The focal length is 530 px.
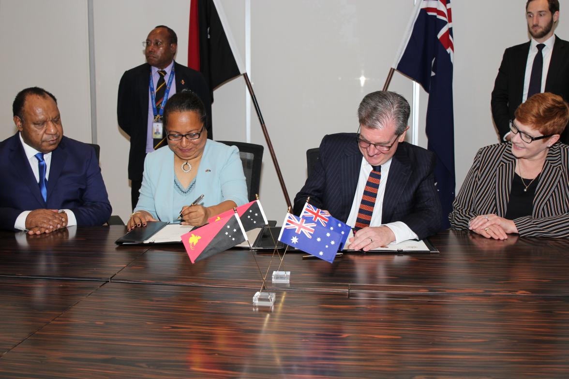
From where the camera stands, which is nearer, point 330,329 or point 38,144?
point 330,329

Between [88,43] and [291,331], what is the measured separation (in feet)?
16.3

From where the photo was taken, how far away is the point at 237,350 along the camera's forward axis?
1.42 metres

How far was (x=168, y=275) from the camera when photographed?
2018 mm

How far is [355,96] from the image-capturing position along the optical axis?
5.47 metres

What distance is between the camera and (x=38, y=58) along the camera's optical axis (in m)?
5.71

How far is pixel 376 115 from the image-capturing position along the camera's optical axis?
8.19 ft

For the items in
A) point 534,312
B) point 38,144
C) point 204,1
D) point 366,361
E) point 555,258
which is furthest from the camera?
point 204,1

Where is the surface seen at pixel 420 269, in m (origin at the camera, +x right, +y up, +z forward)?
(0.53, -0.31, 2.08)

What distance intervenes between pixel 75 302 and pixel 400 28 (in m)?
4.52

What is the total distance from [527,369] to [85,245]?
6.24 ft

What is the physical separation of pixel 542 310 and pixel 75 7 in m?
5.42

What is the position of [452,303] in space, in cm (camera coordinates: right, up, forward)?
(55, -37, 175)

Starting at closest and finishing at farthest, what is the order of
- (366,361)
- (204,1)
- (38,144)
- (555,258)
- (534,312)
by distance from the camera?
(366,361) → (534,312) → (555,258) → (38,144) → (204,1)

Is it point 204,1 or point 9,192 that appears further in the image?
point 204,1

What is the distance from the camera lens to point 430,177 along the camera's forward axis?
2.78 metres

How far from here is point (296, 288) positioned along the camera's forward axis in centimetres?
188

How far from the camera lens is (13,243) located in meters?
2.50

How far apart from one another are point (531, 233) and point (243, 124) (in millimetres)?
3576

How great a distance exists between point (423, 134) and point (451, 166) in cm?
57

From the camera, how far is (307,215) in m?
2.06

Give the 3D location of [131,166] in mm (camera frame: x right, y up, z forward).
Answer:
(-1414, 217, 4898)

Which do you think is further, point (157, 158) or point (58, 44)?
point (58, 44)
